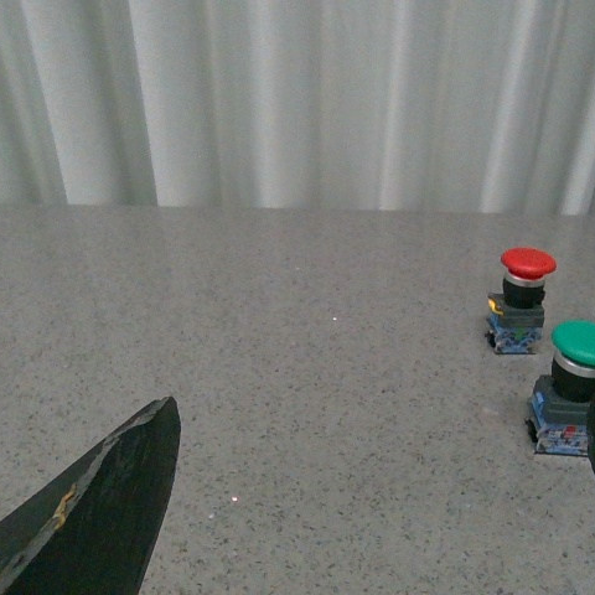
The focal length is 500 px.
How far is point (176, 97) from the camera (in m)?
0.62
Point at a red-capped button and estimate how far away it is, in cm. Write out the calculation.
Pixel: (526, 263)
Opposite edges: (502, 263), (555, 263)
Apparent span = 555 - 502 = 53 px
True span: about 3.7 cm
Depth = focal length * true span / apparent span = 500 * 3.7 / 53 = 34.9 cm
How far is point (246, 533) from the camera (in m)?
0.25
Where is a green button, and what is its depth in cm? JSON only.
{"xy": [590, 343], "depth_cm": 26.2}
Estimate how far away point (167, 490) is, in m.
0.09
